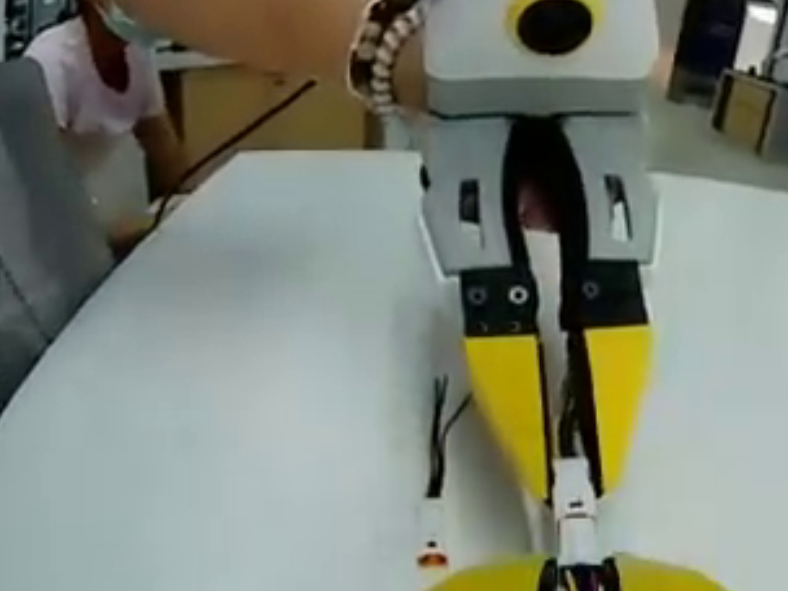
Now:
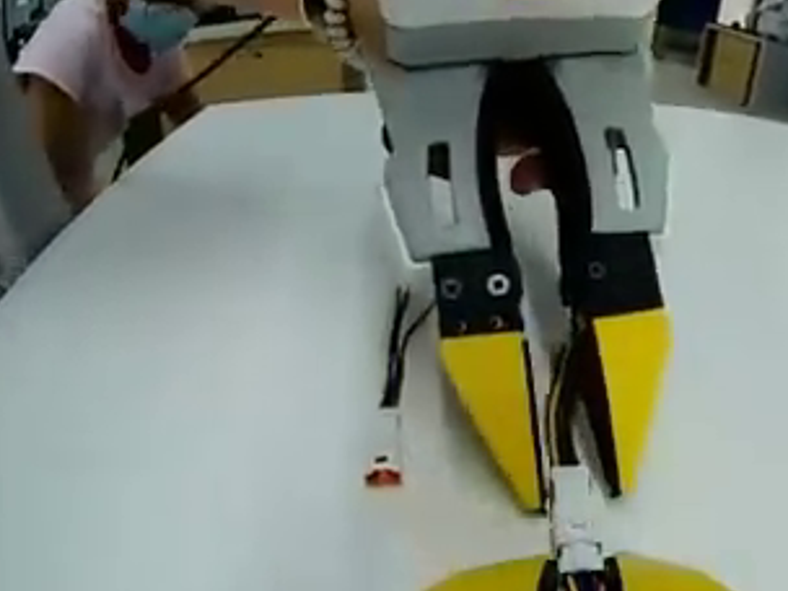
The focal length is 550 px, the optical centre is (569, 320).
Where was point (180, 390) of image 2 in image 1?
[236, 444]
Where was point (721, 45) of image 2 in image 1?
[737, 91]
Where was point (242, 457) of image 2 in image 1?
[298, 510]
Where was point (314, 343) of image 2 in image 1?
[357, 410]
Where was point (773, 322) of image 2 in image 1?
[758, 405]
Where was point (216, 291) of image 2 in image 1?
[263, 351]
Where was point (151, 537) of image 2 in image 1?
[219, 575]
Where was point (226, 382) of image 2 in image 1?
[279, 441]
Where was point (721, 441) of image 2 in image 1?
[702, 514]
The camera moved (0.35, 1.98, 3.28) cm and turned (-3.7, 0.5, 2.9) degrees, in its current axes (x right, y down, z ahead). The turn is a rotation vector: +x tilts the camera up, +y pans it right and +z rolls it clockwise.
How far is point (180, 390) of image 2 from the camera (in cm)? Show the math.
Match in image 1: (236, 444)
Lens distortion: too large to triangulate
Estimated depth: about 15.4 cm
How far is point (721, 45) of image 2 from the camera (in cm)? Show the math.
Match in image 1: (737, 91)
Lens distortion: too large to triangulate
Estimated depth: about 467.7 cm
